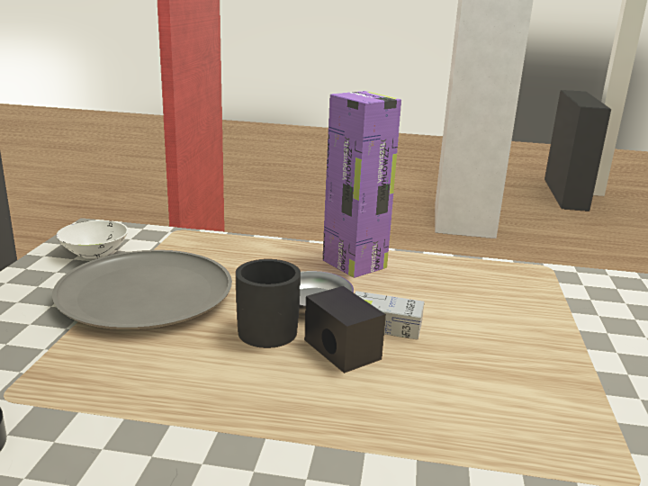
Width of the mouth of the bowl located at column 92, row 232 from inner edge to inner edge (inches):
3 in
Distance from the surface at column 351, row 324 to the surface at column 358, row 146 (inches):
9 in
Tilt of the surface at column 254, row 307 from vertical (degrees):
1°
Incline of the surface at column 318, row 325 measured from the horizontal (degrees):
90°
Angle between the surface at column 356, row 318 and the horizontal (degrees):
2°
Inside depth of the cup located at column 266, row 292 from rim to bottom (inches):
2 in
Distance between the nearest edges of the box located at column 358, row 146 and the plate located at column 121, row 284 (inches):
5 in
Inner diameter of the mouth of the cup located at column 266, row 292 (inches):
2 in
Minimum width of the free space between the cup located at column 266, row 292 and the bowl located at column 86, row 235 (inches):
8 in
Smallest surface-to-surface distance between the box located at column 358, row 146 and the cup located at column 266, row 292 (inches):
5 in
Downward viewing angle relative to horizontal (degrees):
22°
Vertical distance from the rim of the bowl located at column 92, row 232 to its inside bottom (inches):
1 in
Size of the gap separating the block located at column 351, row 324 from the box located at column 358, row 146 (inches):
5 in
